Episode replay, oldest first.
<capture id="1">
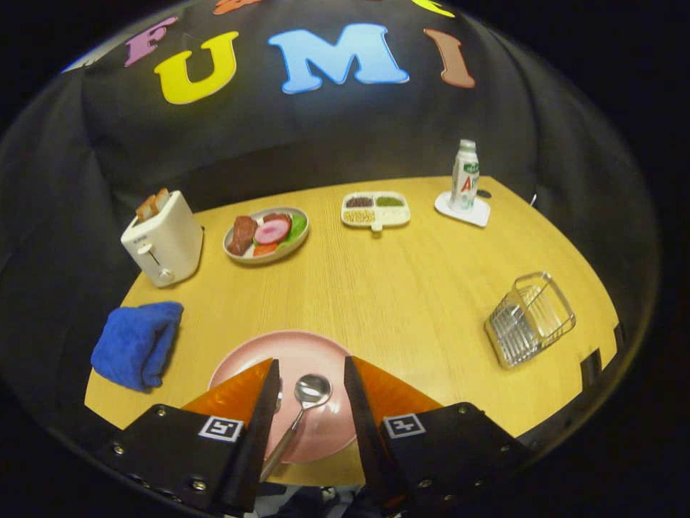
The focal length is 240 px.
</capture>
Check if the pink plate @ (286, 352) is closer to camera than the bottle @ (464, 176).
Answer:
yes
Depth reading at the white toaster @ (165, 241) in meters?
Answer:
0.358 m
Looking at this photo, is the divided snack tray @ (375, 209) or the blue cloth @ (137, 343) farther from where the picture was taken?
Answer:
the divided snack tray
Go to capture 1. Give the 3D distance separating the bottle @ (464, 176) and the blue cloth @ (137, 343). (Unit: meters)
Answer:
0.730 m
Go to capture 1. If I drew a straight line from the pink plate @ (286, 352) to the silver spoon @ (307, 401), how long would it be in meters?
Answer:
0.083 m
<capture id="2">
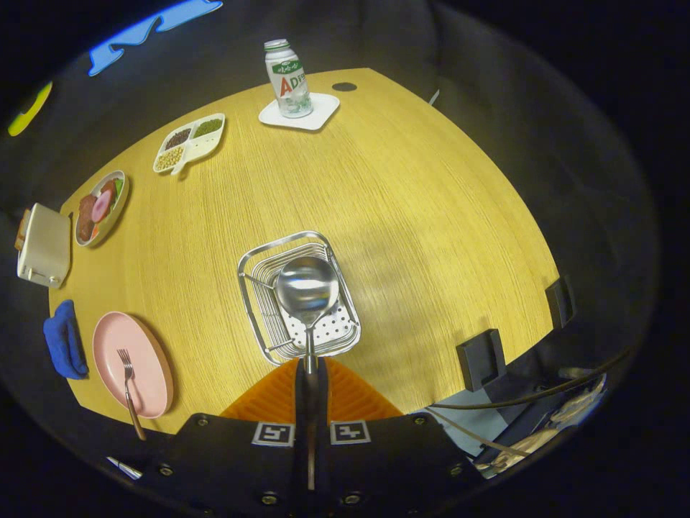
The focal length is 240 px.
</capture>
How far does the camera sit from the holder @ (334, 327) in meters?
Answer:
0.244 m
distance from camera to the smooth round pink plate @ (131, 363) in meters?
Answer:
0.217 m
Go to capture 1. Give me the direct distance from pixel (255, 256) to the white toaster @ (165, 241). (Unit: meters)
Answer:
0.193 m
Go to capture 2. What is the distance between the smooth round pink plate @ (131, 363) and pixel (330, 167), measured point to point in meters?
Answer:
0.474 m
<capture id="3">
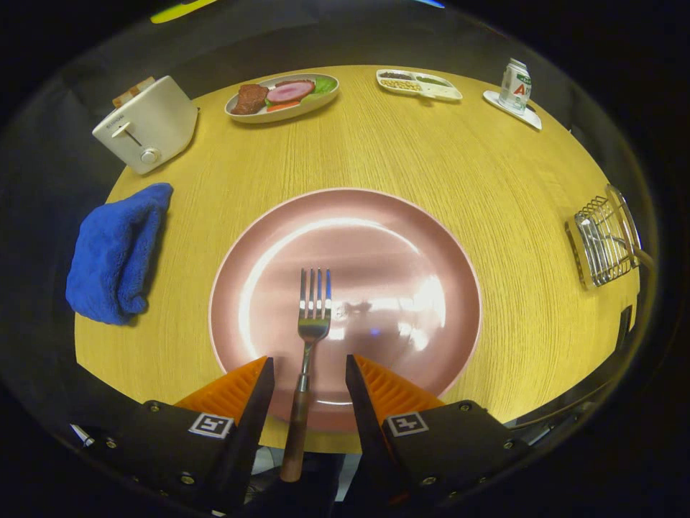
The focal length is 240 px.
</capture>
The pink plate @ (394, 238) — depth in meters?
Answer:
0.194 m
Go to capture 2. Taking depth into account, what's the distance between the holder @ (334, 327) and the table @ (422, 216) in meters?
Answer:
0.194 m
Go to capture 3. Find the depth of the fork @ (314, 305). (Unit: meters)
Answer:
0.180 m
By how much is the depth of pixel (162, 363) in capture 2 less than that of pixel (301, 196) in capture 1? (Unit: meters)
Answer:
0.487 m
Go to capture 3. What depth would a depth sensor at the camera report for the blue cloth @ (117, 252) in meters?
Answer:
0.160 m
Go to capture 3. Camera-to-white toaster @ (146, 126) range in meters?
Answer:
0.191 m
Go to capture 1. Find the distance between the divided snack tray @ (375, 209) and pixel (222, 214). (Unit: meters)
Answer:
0.486 m
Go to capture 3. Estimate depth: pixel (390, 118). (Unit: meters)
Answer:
0.279 m
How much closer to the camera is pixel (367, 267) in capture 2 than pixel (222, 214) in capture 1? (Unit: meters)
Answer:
0.409 m
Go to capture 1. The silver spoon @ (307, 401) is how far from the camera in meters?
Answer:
0.225 m
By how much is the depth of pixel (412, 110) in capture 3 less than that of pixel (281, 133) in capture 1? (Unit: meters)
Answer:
0.290 m
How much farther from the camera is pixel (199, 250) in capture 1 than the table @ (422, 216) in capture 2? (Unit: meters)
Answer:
0.196 m
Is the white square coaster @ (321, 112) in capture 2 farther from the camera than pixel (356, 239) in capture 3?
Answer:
yes
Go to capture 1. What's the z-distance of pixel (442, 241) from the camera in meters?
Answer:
0.452 m
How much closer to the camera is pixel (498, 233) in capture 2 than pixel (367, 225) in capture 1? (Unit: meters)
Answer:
0.228 m
